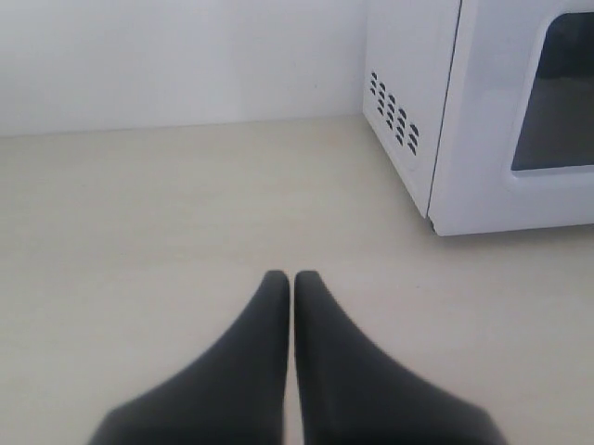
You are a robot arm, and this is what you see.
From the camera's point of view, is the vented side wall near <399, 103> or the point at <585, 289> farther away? Looks like the vented side wall near <399, 103>.
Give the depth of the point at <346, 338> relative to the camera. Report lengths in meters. I'd estimate 0.081 m.
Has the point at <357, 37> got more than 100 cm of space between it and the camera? no
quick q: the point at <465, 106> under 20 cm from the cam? no
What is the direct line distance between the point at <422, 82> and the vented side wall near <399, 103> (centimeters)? That's roughly 7.3 cm.
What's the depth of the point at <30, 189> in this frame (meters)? Its depth is about 0.525 m.
